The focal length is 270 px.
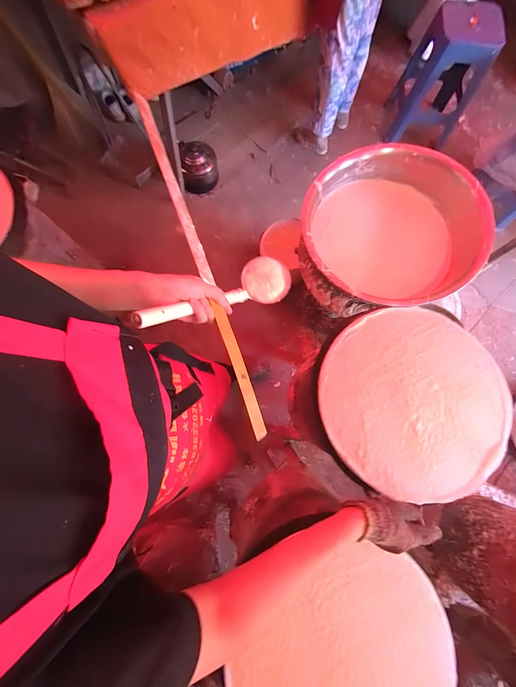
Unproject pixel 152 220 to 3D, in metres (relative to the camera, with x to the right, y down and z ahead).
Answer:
(-0.598, -0.695, 1.527)

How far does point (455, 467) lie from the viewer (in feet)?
1.674

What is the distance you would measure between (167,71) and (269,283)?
95.9 centimetres

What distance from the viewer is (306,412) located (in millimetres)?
705

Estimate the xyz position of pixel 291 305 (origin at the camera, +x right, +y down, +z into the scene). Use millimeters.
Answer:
(174, -197, 1415)

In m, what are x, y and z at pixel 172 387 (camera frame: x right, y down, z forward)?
(-0.137, 0.070, 0.431)

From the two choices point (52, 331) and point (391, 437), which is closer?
point (52, 331)

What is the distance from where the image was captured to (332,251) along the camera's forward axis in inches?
35.59

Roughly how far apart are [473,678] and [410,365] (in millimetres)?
1517

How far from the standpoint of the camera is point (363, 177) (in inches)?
34.89

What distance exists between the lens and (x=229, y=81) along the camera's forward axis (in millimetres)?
1644

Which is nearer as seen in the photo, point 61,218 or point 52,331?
point 52,331

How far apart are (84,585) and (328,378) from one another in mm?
450

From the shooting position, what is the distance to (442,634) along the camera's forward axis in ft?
1.459

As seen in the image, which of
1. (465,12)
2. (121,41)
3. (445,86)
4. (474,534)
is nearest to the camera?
(474,534)

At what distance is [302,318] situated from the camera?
140.4 centimetres

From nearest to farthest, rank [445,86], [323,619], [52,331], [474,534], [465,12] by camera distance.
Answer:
[52,331] → [323,619] → [474,534] → [465,12] → [445,86]

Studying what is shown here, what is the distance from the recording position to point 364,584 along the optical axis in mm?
462

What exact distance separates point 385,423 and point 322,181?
0.737 m

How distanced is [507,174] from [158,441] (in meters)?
1.990

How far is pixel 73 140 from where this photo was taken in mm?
1385

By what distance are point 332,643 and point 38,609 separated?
1.620 ft

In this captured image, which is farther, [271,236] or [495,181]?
[495,181]
